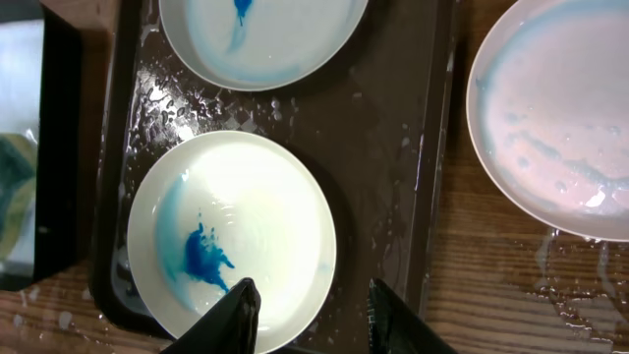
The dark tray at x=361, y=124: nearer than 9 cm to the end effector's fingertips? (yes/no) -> No.
